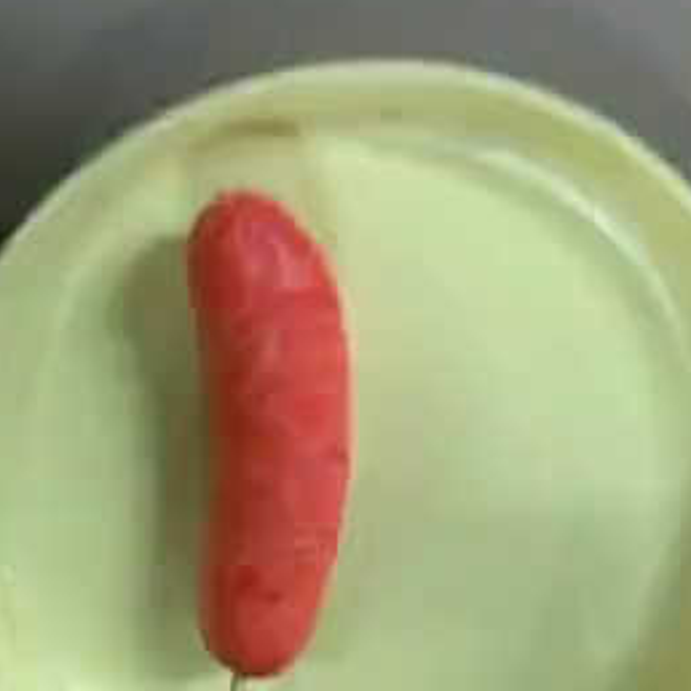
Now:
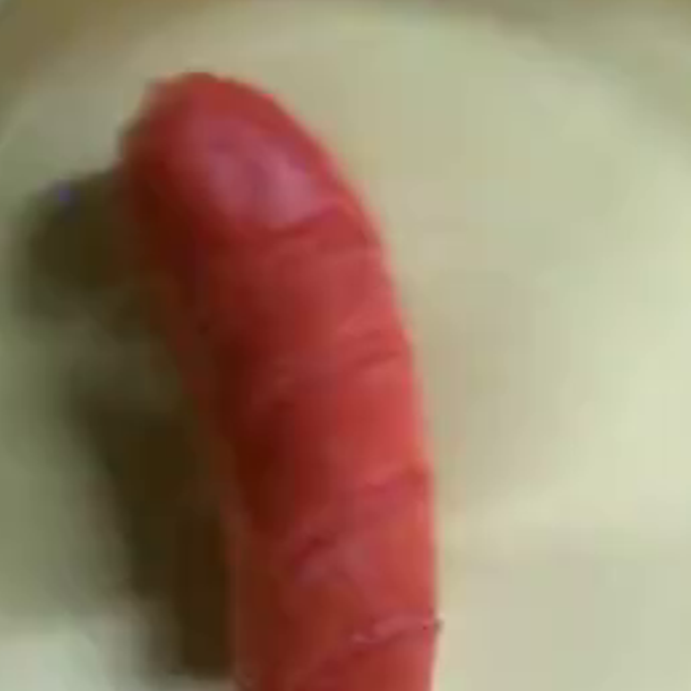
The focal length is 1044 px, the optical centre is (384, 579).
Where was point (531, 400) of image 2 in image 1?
[444, 402]
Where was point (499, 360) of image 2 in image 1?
[422, 374]
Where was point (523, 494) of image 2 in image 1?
[437, 464]
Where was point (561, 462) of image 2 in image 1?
[464, 444]
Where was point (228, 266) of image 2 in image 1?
[238, 317]
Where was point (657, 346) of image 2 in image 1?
[533, 372]
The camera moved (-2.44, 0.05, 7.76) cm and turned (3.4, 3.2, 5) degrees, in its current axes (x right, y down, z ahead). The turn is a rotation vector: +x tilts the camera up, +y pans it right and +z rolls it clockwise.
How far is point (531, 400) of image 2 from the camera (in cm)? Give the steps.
Same point in image 1: (444, 402)
Lens distortion: small
With the camera's turn undone = (444, 402) rotated by (-3.4, -3.2, -5) degrees = (373, 463)
Shift in x = 373 − 531 = -158 px
Pixels from centre = 373 − 384 = -11 px
Depth = (focal length × move right − pixels from centre × move ahead) ÷ shift = (1044 × (-2.44) − (-11) × 7.76) ÷ (-158) = (-2547.36 − (-85.36)) ÷ (-158) = -2462 ÷ (-158) = 15.6 cm
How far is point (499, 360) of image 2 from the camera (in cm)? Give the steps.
Same point in image 1: (422, 374)
Lens distortion: small
With the camera's turn undone = (422, 374) rotated by (-3.4, -3.2, -5) degrees = (348, 438)
Shift in x = 348 − 499 = -151 px
Pixels from centre = 348 − 384 = -36 px
Depth = (focal length × move right − pixels from centre × move ahead) ÷ shift = (1044 × (-2.44) − (-36) × 7.76) ÷ (-151) = (-2547.36 − (-279.36)) ÷ (-151) = -2268 ÷ (-151) = 15.0 cm
